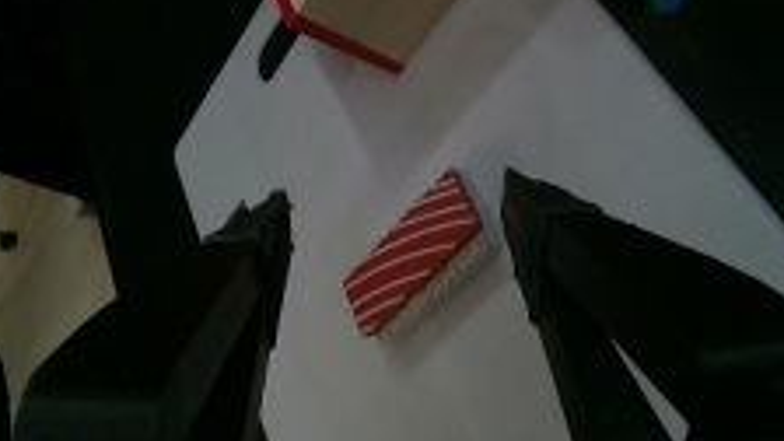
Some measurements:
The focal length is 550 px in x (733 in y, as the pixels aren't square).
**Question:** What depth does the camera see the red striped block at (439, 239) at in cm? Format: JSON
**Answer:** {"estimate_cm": 25.4}

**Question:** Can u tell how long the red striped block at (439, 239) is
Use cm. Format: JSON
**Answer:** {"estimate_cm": 7.4}

